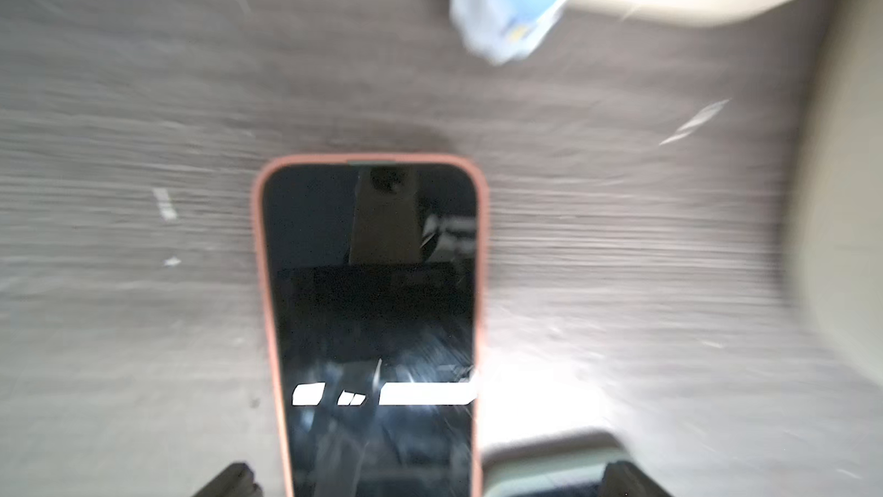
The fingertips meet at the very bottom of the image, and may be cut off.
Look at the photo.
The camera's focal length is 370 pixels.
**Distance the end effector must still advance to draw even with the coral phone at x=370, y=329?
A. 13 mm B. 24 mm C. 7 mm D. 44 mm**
D. 44 mm

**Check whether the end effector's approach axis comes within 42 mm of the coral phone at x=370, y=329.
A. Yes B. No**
A. Yes

